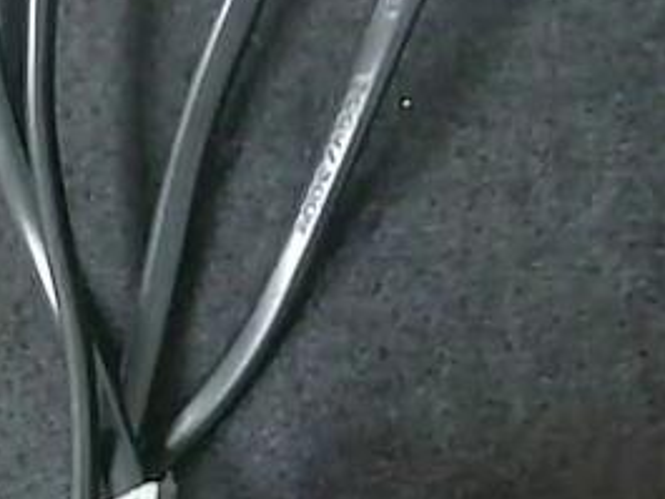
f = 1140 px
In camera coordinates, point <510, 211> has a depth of 0.145m.
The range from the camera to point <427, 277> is 0.146m.
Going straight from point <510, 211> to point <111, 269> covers 0.054m.
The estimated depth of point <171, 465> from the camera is 0.148m.
